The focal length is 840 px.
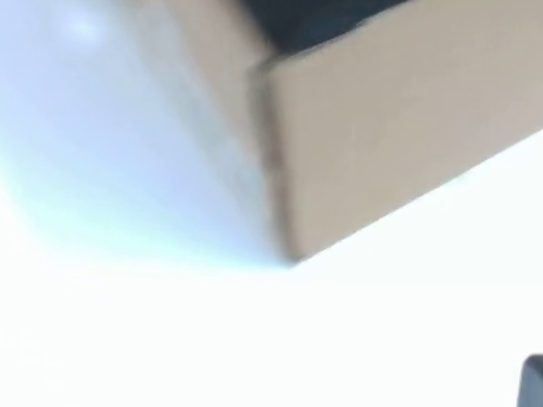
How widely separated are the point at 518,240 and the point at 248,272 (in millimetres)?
119

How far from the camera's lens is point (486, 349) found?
13.37 inches

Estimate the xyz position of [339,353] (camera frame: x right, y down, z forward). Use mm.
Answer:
(28, 63, 349)

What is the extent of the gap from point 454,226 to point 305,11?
0.136 meters

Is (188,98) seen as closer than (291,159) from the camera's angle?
No

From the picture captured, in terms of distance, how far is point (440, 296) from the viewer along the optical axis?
358 mm

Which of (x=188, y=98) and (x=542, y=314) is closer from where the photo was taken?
(x=542, y=314)

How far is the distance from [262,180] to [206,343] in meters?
0.077

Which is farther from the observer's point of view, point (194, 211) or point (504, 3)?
point (194, 211)

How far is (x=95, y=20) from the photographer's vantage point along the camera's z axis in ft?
1.642

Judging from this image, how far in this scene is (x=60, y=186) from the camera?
1.407 ft

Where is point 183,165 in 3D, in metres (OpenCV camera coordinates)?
(-0.045, -0.019, 0.424)

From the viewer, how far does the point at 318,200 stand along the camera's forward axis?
0.355m

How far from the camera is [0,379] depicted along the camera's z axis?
369 millimetres

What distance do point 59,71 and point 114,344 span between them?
182 millimetres

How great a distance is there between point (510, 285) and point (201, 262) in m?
0.137

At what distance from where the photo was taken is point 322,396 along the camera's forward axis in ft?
1.113

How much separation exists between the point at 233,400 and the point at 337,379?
1.73 inches

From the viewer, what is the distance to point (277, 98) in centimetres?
29.6

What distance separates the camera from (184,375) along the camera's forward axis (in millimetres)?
355

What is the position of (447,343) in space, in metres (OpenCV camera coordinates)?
(0.072, 0.058, 0.344)
